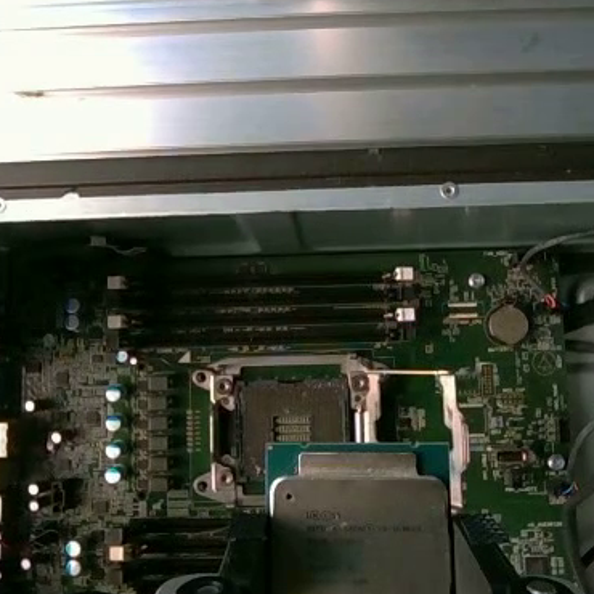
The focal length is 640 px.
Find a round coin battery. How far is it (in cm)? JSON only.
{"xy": [506, 320], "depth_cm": 32.7}
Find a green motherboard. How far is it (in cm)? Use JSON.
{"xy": [506, 431], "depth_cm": 32.6}
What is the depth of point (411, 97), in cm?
36.3
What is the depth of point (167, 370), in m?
0.336
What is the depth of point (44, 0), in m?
0.378
